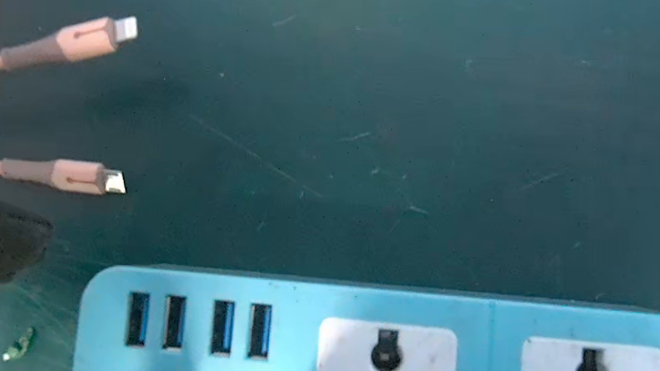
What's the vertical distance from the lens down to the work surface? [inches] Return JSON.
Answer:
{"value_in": 6.8}
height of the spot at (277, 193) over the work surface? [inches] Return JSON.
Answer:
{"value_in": 0.0}
